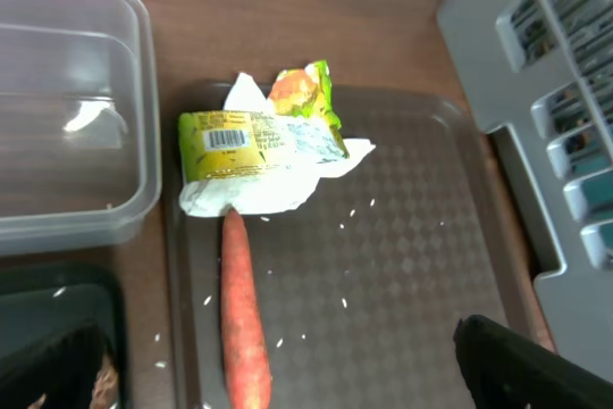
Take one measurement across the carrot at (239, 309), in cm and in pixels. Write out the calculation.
True span: about 2.3 cm
Opposite edges: (221, 312), (256, 308)
Span in the image = sqrt((256 - 221)^2 + (312 - 308)^2) = 35 px
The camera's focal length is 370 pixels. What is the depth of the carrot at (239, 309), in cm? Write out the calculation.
Depth = focal length * true span / span in the image = 370 * 2.3 / 35 = 24.3 cm
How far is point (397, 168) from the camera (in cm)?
34.0
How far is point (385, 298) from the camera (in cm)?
29.9
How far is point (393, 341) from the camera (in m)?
0.290
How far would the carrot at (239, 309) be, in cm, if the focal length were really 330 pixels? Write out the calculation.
Depth = focal length * true span / span in the image = 330 * 2.3 / 35 = 21.7 cm
